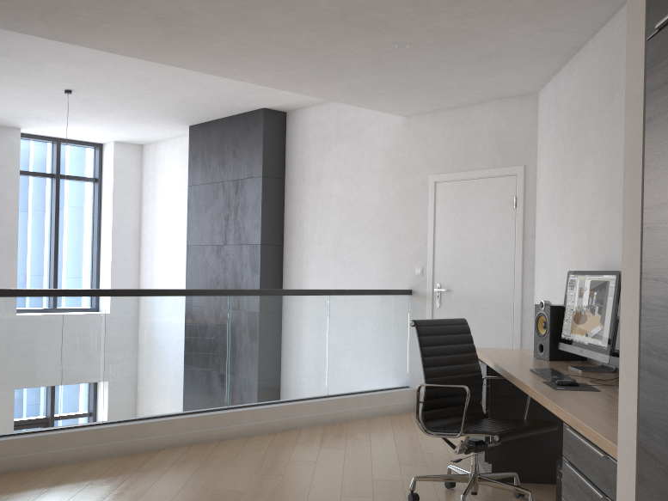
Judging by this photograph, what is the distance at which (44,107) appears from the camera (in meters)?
8.37

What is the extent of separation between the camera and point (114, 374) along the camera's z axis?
5.02 meters

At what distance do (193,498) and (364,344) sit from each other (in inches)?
111

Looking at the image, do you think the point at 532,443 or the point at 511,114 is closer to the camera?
the point at 532,443

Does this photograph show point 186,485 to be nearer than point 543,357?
Yes

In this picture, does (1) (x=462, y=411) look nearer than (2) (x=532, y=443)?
Yes

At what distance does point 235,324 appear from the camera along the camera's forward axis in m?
5.69

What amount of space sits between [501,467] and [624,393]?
2.57 m

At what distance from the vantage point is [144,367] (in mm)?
5172

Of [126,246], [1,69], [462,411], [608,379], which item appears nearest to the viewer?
[608,379]

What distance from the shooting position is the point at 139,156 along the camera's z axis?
10796mm

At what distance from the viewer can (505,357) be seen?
4.70m

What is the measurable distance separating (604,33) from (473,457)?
2524 millimetres

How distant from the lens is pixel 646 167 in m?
2.12

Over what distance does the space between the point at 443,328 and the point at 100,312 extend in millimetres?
2247

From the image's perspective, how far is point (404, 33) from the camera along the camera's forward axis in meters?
4.68

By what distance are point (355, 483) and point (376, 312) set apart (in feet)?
7.90

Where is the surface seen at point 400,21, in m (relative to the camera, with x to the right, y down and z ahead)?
(0.38, -1.32, 4.44)

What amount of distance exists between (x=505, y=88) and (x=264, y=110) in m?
3.05

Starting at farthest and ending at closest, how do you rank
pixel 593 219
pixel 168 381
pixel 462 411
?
pixel 168 381
pixel 593 219
pixel 462 411

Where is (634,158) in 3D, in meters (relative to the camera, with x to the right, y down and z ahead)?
(0.85, -0.26, 2.20)

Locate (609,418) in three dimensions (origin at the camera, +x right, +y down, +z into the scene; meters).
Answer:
(0.97, 0.60, 2.73)

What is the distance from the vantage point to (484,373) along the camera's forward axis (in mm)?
4719
